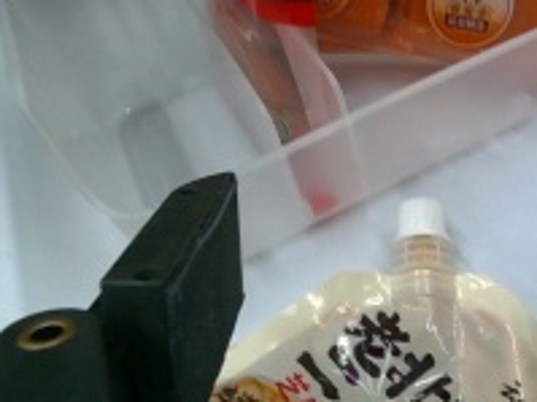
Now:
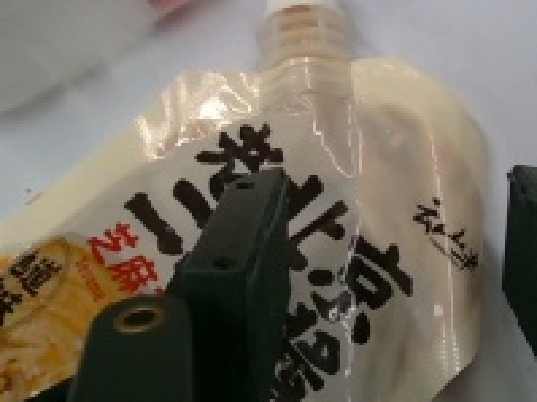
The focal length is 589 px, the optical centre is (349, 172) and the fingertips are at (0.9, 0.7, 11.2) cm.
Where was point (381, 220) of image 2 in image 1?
[477, 391]
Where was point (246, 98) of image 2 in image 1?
[381, 292]
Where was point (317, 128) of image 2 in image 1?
[431, 320]
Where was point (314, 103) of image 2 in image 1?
[430, 303]
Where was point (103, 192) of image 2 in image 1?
[278, 347]
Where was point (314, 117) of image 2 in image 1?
[430, 312]
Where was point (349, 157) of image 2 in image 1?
[453, 344]
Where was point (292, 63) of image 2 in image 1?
[416, 273]
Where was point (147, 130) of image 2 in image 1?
[310, 306]
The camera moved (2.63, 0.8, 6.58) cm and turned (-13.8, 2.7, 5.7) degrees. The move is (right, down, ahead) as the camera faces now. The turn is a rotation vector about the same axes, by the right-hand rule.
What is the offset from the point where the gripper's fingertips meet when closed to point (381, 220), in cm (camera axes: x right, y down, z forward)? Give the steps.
Same point in image 1: (477, 391)
Lens distortion: small
Corrected for the turn = (477, 391) rotated by (13.8, -2.7, -5.7) degrees = (455, 228)
Shift in x = 455 − 381 = 74 px
Pixels from centre = 455 − 349 = 106 px
Depth = (focal length × move right − pixels from centre × move ahead) ÷ shift = (589 × 2.63 − 106 × 6.58) ÷ 74 = (1549.07 − 697.48) ÷ 74 = 851.59 ÷ 74 = 11.5 cm
Right of the camera = (x − centre x) × depth ÷ focal length = (381 − 349) × 11.5 ÷ 589 = 0.6 cm
Down from the camera = (y − centre y) × depth ÷ focal length = (220 − 172) × 11.5 ÷ 589 = 0.9 cm
From the fingertips = (right, down, depth) − fingertips = (0.6, 0.9, 11.5) − (0.9, 0.7, 11.2) = (-0.3, 0.2, 0.3) cm
Would the fingertips close on that exact spot? yes
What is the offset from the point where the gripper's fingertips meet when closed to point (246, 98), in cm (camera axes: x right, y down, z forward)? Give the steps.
Same point in image 1: (381, 292)
Lens distortion: small
Corrected for the turn = (381, 292) rotated by (13.8, -2.7, -5.7) degrees = (357, 146)
Shift in x = 357 − 246 = 111 px
Pixels from centre = 357 − 349 = 8 px
Depth = (focal length × move right − pixels from centre × move ahead) ÷ shift = (589 × 2.63 − 8 × 6.58) ÷ 111 = (1549.07 − 52.64) ÷ 111 = 1496.43 ÷ 111 = 13.5 cm
Right of the camera = (x − centre x) × depth ÷ focal length = (246 − 349) × 13.5 ÷ 589 = -2.4 cm
Down from the camera = (y − centre y) × depth ÷ focal length = (98 − 172) × 13.5 ÷ 589 = -1.7 cm
From the fingertips = (right, down, depth) − fingertips = (-2.4, -1.7, 13.5) − (0.9, 0.7, 11.2) = (-3.3, -2.4, 2.3) cm
Would the fingertips close on that exact spot? no
